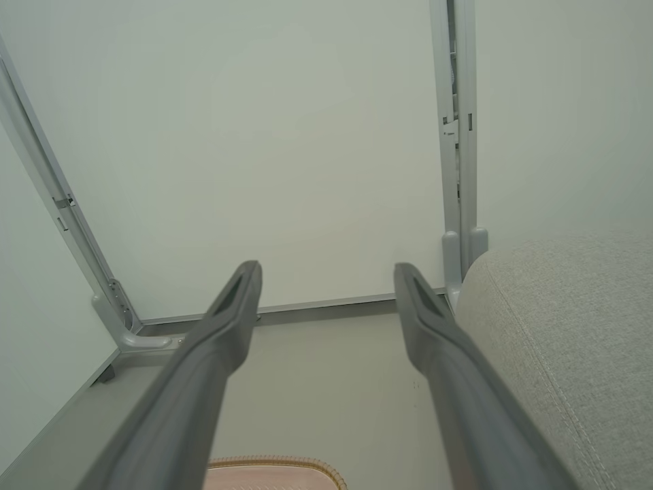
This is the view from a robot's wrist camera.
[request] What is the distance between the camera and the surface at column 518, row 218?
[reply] 78.6 cm
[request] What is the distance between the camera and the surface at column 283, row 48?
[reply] 68.8 cm
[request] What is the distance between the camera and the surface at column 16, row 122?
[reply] 71.3 cm
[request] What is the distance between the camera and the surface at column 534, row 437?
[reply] 6.0 cm
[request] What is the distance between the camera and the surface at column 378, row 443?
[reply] 61.2 cm
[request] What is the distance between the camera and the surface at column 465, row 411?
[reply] 6.6 cm
